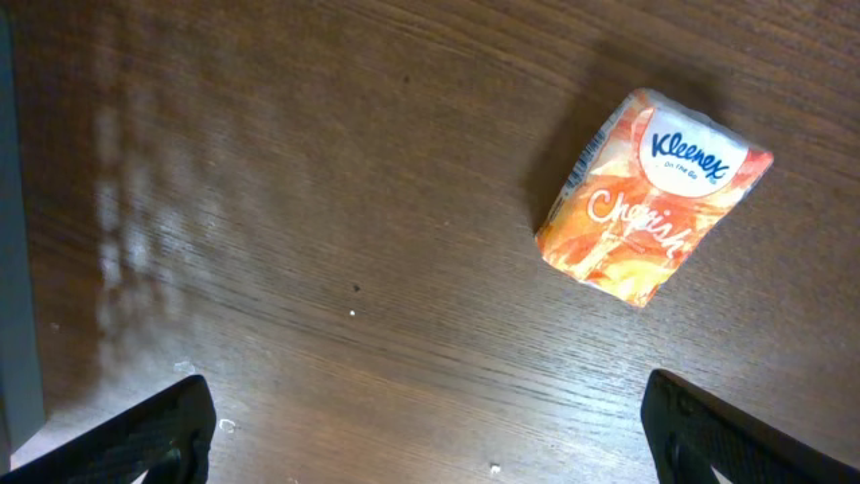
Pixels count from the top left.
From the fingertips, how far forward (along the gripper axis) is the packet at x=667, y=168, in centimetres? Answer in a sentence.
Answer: For the fingertips to be even with the packet at x=667, y=168, the arm must advance 8.4 cm.
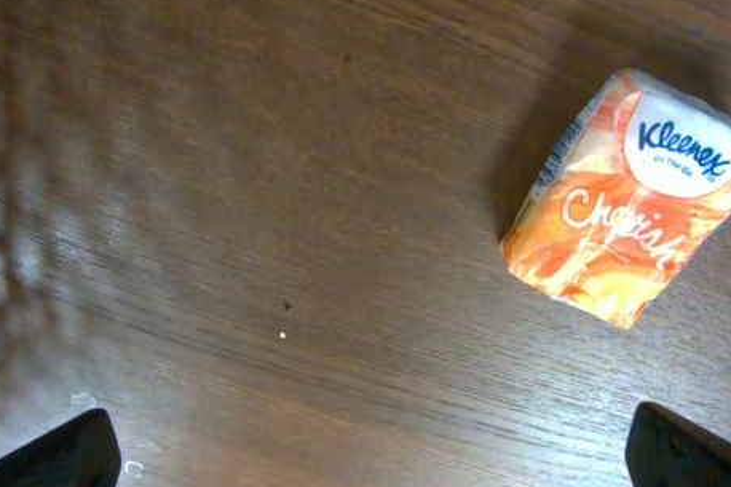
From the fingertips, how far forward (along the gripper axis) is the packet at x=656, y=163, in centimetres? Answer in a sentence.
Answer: For the fingertips to be even with the packet at x=656, y=163, the arm must advance 8.4 cm.
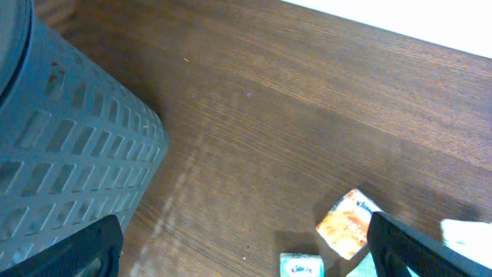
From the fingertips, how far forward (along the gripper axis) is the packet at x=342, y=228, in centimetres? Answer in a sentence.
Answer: For the fingertips to be even with the packet at x=342, y=228, the arm must advance 16.2 cm.
